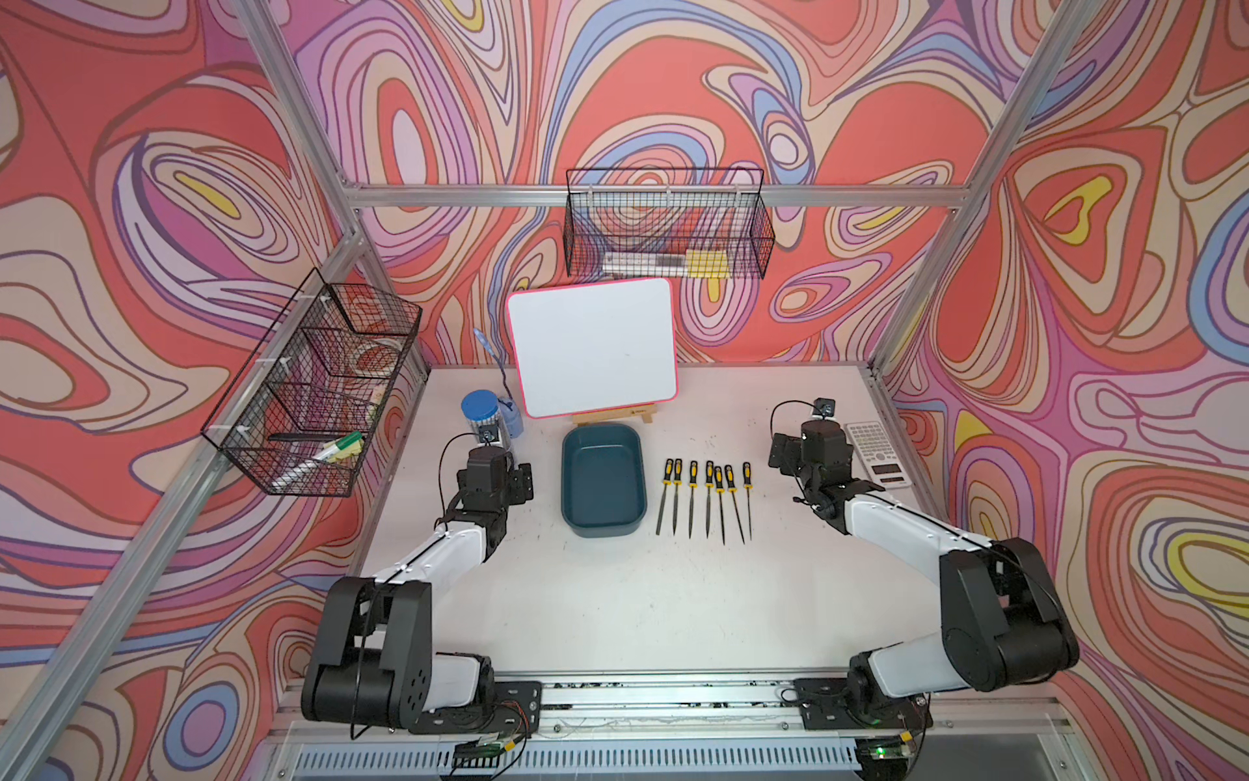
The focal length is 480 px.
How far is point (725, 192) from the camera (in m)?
0.887
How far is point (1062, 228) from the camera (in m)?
0.731
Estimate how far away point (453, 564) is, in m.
0.566
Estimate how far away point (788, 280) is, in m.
1.087
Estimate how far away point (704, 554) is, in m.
0.911
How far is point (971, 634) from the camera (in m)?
0.447
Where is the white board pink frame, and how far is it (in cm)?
(600, 347), 104.5 cm
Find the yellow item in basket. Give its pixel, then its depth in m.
(711, 260), 0.924 m
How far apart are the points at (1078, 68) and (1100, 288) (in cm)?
34.3
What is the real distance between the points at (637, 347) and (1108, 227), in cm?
76.5
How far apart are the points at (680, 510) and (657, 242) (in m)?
0.564
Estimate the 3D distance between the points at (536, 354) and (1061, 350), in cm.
91.8
